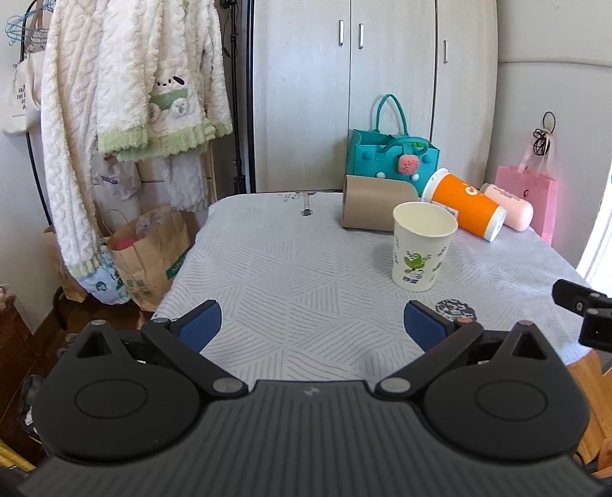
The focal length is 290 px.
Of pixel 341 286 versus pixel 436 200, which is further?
pixel 436 200

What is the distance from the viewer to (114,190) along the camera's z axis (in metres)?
1.00

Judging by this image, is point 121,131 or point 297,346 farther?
point 121,131

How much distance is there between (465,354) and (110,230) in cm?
150.8

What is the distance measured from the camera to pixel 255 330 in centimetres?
24.0

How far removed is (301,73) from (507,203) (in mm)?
757

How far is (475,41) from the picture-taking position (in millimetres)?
829

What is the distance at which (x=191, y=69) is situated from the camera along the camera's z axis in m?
0.61

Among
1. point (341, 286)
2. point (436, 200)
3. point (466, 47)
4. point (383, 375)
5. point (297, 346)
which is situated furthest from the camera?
point (466, 47)

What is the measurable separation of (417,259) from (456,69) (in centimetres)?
105.5

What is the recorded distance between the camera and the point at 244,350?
0.718 feet

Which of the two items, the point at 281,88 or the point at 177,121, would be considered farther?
the point at 281,88

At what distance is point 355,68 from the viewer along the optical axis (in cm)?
86.2

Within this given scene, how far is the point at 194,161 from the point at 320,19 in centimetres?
66.9

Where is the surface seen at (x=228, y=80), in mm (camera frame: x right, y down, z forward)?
(-338, -656, 1029)

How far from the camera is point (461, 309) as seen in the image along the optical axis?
0.26 m

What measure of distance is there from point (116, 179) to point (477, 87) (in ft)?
5.12

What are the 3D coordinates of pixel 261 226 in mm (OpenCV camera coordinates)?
(-69, -16, 408)

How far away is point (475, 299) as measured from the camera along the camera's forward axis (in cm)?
27.6

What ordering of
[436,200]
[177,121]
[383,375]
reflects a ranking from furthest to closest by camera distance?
[177,121] > [436,200] > [383,375]

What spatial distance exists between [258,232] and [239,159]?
915 mm

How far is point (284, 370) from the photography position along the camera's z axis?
203 millimetres

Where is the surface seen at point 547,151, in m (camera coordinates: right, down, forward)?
(0.846, -0.304, 0.717)
